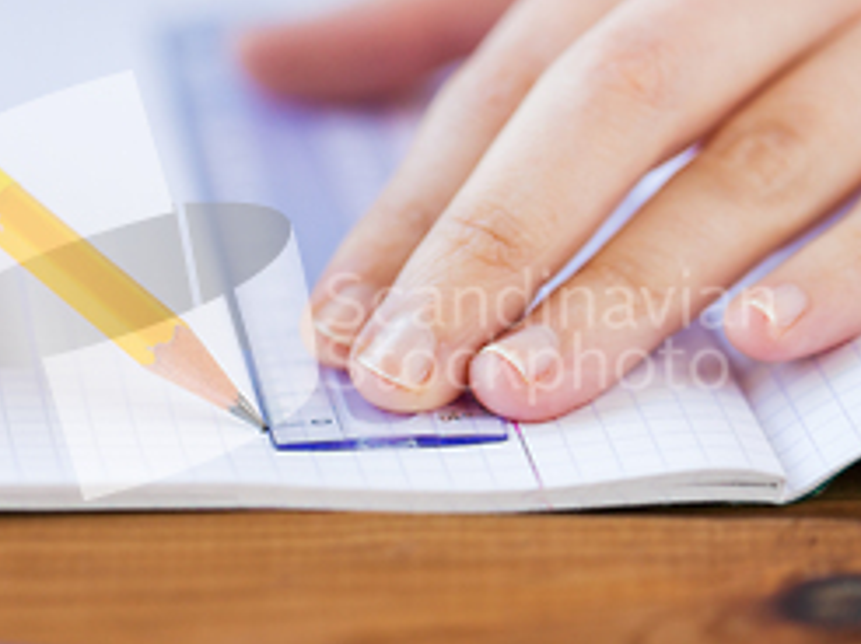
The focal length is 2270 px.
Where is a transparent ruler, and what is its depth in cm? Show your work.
Location: (320, 222)
Endpoints: (222, 26), (379, 446)
Apparent span = √((379 - 222)² + (446 - 26)²) = 448 px
Physical span ≈ 6.2 cm
Depth = focal length × physical span / apparent span = 2270 × 6.2 / 448 = 31.4 cm
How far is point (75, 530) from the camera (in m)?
0.24
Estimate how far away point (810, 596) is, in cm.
23.1
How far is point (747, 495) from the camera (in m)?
0.24
